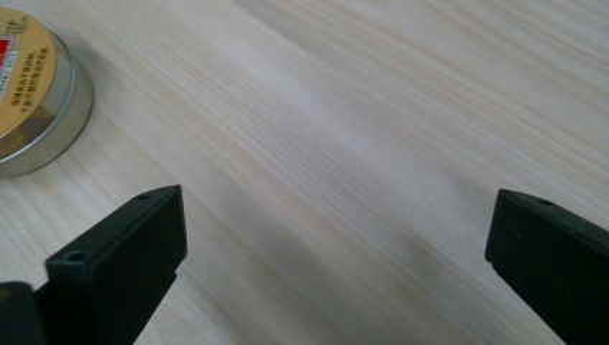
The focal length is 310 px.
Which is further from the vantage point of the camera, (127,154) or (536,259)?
(127,154)

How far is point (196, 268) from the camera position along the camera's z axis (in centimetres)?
11.9

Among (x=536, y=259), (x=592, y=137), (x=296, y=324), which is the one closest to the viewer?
(x=536, y=259)

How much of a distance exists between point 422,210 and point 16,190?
0.169 m

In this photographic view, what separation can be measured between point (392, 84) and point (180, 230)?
110 millimetres

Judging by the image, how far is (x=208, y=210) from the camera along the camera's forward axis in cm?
12.6

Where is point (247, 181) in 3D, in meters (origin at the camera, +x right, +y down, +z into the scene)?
(-0.023, 0.004, 0.129)

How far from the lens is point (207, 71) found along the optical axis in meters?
0.146

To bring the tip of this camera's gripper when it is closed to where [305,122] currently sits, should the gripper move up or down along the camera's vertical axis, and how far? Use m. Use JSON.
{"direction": "up", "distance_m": 0.028}

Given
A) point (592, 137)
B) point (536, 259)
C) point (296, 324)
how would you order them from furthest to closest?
point (592, 137) → point (296, 324) → point (536, 259)

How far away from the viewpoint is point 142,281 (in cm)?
6.6

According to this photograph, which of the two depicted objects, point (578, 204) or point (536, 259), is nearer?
point (536, 259)

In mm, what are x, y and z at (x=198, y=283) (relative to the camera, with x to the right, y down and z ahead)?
(-40, 42, 118)

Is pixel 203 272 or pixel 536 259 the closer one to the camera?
pixel 536 259

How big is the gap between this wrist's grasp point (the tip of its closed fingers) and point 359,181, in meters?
0.022

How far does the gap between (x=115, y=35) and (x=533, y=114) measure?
0.657 ft

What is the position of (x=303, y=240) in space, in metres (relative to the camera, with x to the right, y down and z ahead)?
(0.000, 0.027, 0.122)

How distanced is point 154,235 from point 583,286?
8.9 cm

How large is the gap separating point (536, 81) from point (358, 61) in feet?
0.268

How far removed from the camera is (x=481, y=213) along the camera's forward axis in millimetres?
124

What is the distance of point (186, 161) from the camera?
0.133 m

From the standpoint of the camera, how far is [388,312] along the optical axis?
4.47 inches

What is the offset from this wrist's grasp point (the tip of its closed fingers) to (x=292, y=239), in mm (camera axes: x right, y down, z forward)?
(-13, 20, 10)

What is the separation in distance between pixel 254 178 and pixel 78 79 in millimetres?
87

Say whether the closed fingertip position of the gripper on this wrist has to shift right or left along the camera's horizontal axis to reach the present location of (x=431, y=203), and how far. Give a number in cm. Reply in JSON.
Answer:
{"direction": "right", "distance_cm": 4.3}

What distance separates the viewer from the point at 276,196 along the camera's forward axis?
0.127 m

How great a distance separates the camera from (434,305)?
114 mm
